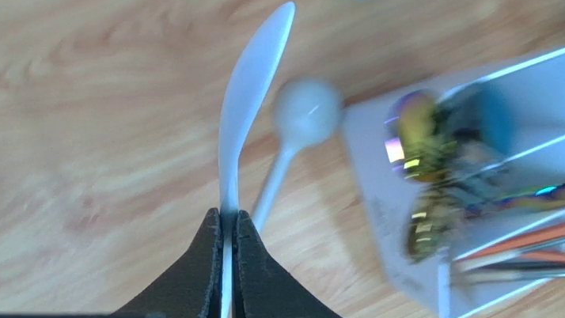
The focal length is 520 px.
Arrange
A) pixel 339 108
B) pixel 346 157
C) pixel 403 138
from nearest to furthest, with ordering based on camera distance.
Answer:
pixel 403 138
pixel 339 108
pixel 346 157

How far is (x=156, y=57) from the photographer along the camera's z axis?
340mm

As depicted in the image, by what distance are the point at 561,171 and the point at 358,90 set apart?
139 mm

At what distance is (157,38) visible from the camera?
340 millimetres

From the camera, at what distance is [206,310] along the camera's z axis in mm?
78

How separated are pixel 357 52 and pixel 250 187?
0.126m

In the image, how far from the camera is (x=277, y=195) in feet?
1.211

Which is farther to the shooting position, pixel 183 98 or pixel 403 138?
pixel 183 98

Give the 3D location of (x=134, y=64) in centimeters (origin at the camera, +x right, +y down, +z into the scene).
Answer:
(-9.9, -6.3, 33.6)

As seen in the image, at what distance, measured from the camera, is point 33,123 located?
319 mm

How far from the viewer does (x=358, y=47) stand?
382mm

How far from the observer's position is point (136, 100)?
33.8cm

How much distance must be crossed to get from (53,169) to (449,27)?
306 millimetres

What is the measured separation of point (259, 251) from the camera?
0.111 m

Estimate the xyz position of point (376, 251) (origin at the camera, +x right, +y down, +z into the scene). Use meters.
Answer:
(0.069, 0.070, 0.394)

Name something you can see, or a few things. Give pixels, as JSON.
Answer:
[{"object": "slim white utensil", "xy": [247, 93]}]

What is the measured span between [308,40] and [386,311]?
0.691 feet

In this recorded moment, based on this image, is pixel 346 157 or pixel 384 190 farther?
pixel 346 157
